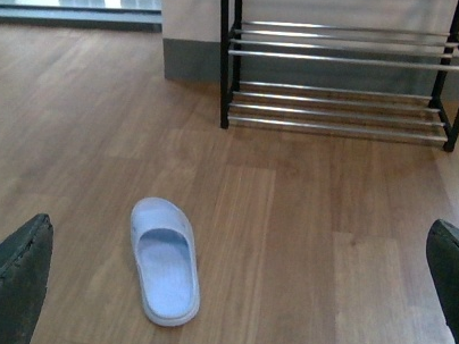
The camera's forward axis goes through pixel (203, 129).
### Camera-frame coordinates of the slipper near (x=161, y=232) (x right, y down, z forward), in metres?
(-0.072, 0.178, 0.784)

